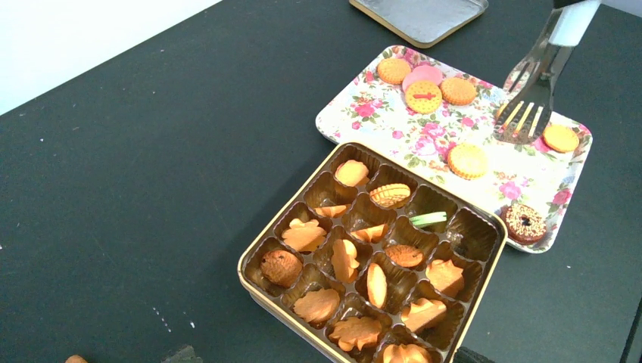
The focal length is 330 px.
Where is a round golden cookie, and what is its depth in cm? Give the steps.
Position in the image: (393, 68)
Opposite edges: (377, 71), (410, 71)
Size in the image = 410 − 377 = 33 px
True size ≈ 4.8 cm
Depth = focal length × true size / size in the image = 330 × 4.8 / 33 = 48.0 cm
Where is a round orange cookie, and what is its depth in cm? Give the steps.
Position in the image: (422, 92)
Opposite edges: (405, 97), (441, 97)
Size in the image = 441 − 405 = 36 px
True size ≈ 4.8 cm
Depth = focal length × true size / size in the image = 330 × 4.8 / 36 = 44.0 cm
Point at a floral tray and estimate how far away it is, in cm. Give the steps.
Position in the image: (531, 177)
Opposite edges: (339, 93), (570, 196)
Size in the image = √((570 − 339)² + (196 − 93)²) = 253 px
True size ≈ 29.8 cm
Depth = focal length × true size / size in the image = 330 × 29.8 / 253 = 38.9 cm
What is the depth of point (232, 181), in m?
0.383
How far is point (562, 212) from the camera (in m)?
0.348
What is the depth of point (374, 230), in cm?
30.6
